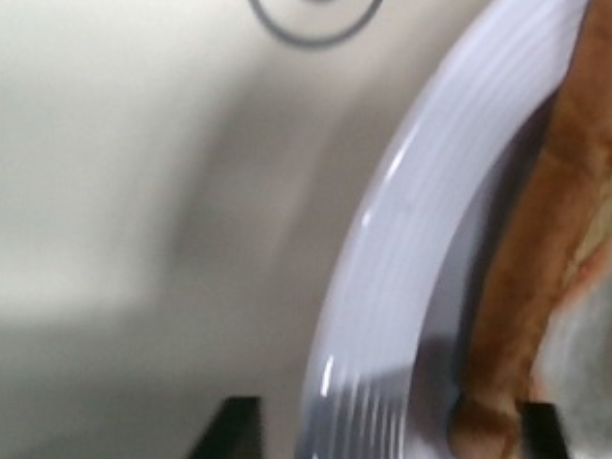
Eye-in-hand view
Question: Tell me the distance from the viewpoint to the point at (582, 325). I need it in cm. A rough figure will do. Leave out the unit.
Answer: 18

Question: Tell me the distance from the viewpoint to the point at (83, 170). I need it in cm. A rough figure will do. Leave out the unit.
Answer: 15

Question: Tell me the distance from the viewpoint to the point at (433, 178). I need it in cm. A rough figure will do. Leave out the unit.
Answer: 15

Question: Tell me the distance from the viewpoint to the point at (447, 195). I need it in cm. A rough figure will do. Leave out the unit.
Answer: 16

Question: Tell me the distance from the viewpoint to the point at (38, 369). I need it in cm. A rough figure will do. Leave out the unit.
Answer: 15

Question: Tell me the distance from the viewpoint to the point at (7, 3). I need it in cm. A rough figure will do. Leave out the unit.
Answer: 13

